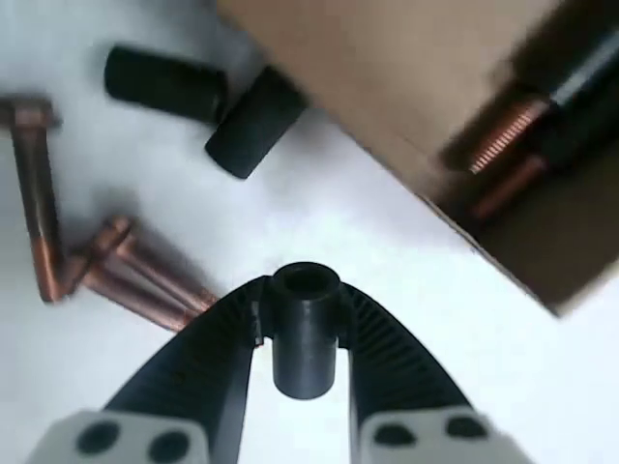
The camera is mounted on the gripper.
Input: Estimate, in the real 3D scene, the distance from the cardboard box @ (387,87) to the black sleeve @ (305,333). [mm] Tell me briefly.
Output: Somewhere around 91 millimeters.
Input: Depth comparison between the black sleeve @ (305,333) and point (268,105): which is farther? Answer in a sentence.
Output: It's point (268,105).
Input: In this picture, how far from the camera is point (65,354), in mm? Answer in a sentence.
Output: It's roughly 197 millimeters from the lens.
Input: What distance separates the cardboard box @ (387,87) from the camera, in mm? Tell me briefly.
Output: Maybe 155 millimeters.
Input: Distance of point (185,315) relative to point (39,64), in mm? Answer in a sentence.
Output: It comes to 106 millimeters.
